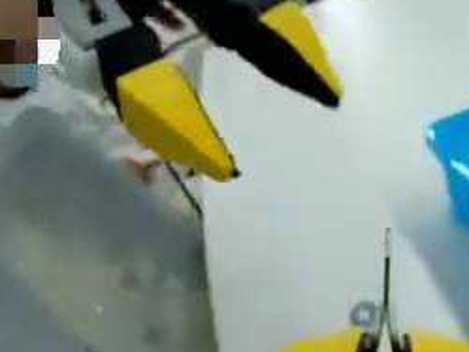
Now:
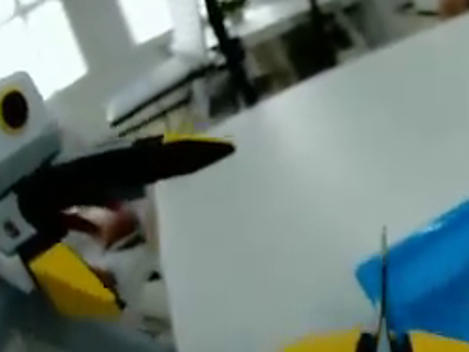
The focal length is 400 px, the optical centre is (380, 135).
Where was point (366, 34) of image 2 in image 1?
out of view
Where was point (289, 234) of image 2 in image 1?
[346, 111]
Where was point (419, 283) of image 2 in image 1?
out of view
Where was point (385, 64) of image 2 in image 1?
out of view
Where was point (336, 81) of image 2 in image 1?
out of view
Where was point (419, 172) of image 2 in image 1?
out of view
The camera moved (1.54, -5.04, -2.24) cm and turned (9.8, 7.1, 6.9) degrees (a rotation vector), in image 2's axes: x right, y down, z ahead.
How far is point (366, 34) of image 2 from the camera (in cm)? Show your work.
In image 1: out of view, so can't triangulate
Depth ≈ 238.9 cm
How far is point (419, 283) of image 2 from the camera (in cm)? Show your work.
In image 1: out of view, so can't triangulate
Depth ≈ 25.9 cm
